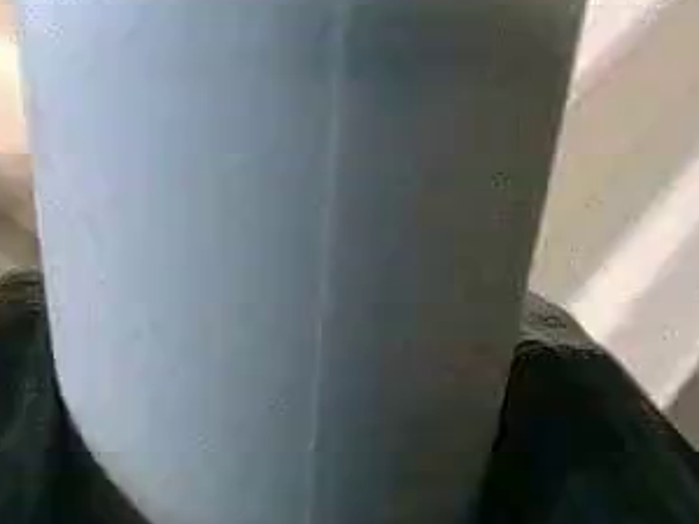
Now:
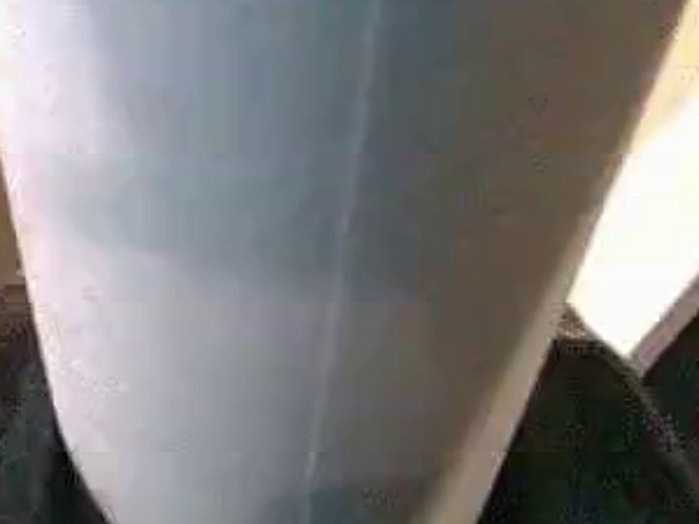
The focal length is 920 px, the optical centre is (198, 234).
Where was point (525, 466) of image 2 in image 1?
on the gripper
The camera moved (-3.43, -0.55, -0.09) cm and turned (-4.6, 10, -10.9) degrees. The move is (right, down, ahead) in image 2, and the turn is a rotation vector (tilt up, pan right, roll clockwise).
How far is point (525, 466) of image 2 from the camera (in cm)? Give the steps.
In image 1: it moves with the camera, so can't triangulate
Estimated depth: about 7.9 cm
